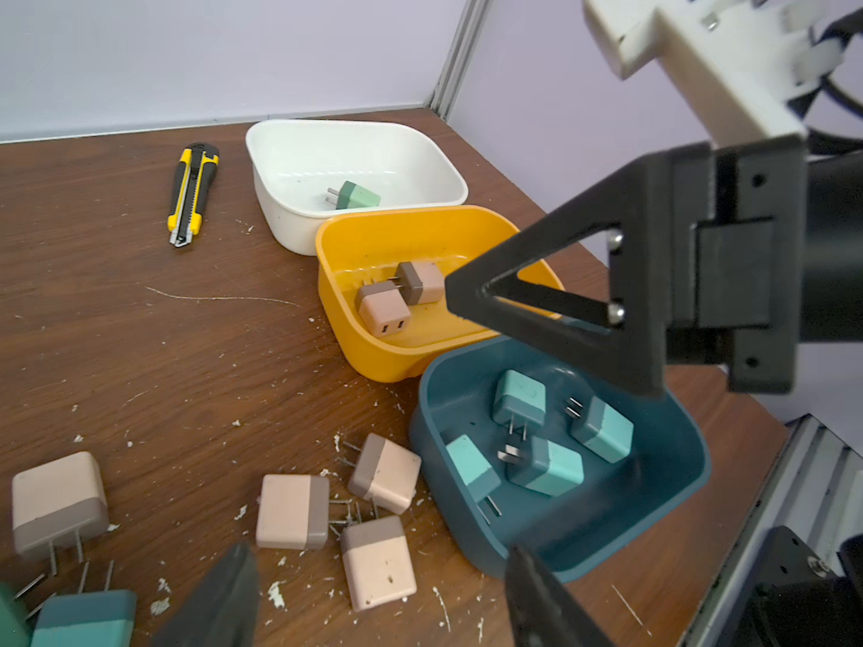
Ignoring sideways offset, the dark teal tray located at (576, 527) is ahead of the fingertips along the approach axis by 0.156 m.
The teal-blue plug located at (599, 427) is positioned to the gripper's right.
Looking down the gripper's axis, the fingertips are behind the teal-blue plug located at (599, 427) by 0.220 m.
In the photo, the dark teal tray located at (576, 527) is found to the right of the gripper.
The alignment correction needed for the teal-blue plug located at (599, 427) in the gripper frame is 0.204 m to the right and 0.153 m down.
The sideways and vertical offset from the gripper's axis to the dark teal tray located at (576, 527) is 0.163 m to the right and 0.194 m down.
